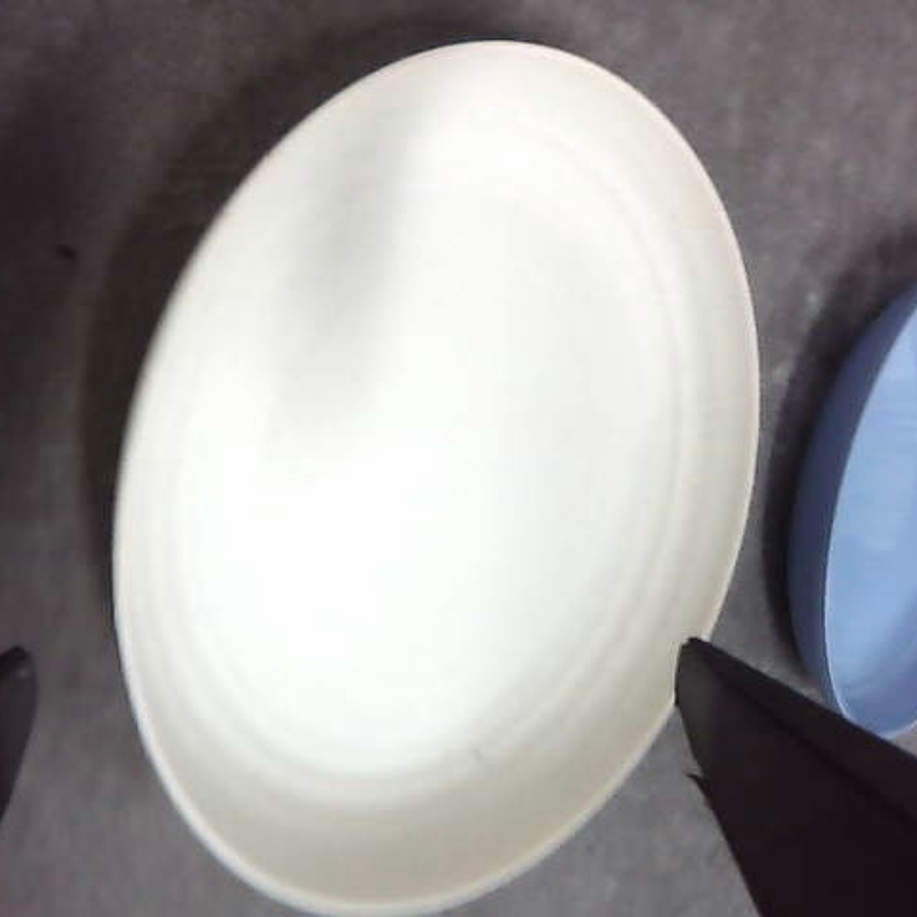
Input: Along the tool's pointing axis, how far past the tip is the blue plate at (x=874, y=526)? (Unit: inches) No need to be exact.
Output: about 9 in
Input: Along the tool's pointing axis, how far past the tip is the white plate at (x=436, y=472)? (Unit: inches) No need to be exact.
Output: about 4 in
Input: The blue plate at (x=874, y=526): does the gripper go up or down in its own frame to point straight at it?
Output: down
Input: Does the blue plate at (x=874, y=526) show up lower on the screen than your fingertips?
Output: nope
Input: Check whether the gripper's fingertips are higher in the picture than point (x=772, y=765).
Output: yep
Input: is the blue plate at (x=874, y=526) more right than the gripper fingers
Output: yep
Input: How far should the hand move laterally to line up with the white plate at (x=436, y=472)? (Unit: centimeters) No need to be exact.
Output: 2 cm to the right
